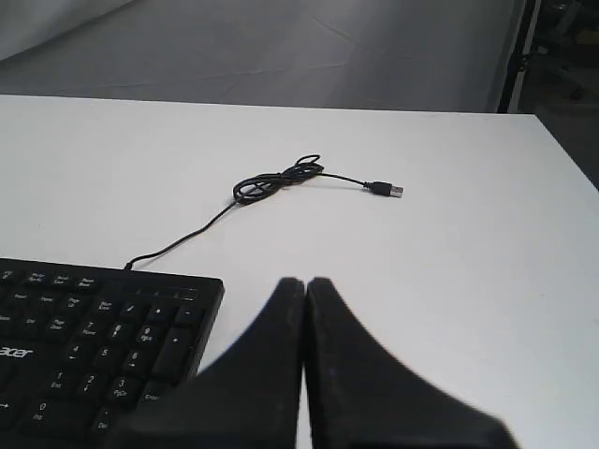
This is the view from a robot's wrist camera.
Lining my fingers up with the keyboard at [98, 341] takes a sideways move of 12.0 centimeters to the left.
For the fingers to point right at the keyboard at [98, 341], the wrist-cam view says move down.
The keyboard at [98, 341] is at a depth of 28.0 centimeters.
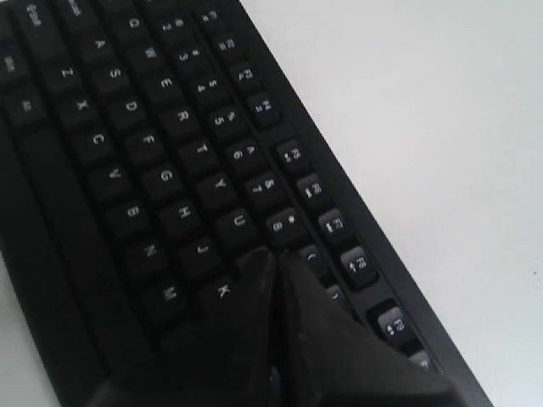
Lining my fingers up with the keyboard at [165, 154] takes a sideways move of 4.7 centimeters to the left.
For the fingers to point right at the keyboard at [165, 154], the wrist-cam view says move up.
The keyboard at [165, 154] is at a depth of 18.5 centimeters.
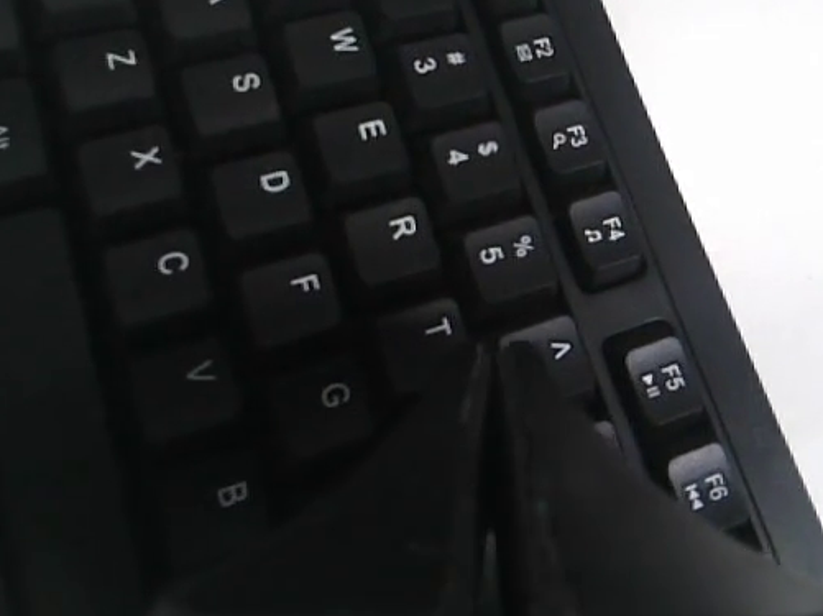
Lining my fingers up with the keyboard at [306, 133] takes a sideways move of 3.2 centimeters to the left.
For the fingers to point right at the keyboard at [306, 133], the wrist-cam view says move up.
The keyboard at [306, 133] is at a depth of 14.5 centimeters.
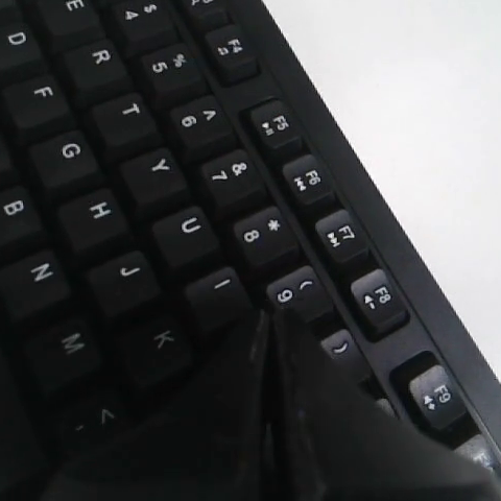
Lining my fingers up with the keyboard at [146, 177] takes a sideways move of 3.3 centimeters to the left.
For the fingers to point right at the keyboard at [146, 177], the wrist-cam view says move up.
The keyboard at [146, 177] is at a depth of 13.9 centimeters.
